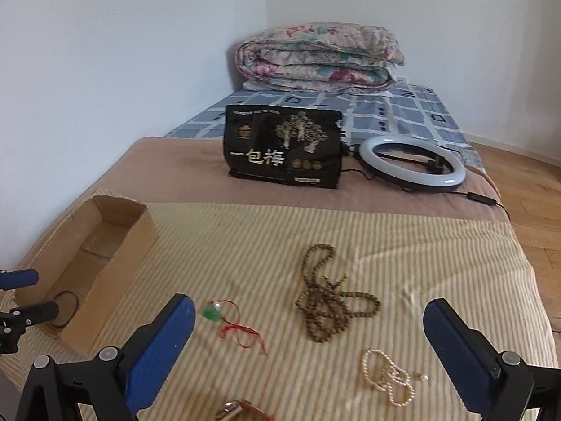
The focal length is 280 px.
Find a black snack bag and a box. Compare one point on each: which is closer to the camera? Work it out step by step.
Black snack bag: pixel (290, 146), depth ≈ 51.2 cm
Box: pixel (91, 257), depth ≈ 37.1 cm
Depths: 37.1 < 51.2
Closer to the camera: box
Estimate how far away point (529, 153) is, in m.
1.451
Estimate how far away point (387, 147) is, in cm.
64.8
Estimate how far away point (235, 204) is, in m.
0.495
